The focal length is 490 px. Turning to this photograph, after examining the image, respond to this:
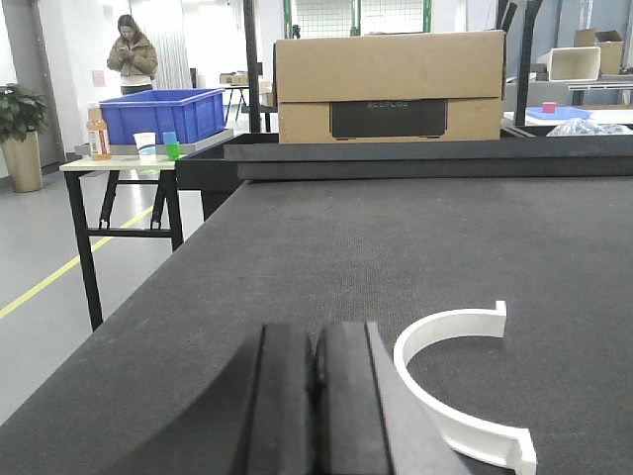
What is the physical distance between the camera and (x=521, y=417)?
1.131ft

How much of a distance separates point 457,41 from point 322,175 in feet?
1.242

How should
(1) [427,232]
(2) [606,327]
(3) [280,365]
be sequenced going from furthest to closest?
1. (1) [427,232]
2. (2) [606,327]
3. (3) [280,365]

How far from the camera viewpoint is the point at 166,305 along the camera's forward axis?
0.540 metres

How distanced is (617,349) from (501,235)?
294mm

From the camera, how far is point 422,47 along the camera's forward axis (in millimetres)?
991

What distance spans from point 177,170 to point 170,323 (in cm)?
105.1

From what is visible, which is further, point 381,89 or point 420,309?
point 381,89

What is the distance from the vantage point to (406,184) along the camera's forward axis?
99.5cm

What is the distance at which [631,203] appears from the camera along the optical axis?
2.669ft

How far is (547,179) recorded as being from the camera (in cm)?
98.6

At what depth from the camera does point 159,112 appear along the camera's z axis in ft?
5.266

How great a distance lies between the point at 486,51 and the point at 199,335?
815 millimetres

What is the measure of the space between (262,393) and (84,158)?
176.8 cm

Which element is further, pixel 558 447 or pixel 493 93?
pixel 493 93

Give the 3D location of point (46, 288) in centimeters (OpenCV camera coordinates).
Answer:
(-124.2, 35.0, 241.6)

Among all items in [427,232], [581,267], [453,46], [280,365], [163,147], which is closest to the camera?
[280,365]

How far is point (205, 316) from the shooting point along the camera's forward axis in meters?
0.508

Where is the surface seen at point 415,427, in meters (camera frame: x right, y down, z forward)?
(0.018, 0.033, 0.078)

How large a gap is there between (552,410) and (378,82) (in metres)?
0.784

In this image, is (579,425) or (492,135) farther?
(492,135)

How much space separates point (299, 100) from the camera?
1043mm

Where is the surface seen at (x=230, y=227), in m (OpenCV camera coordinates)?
(-0.116, 0.017, 0.791)
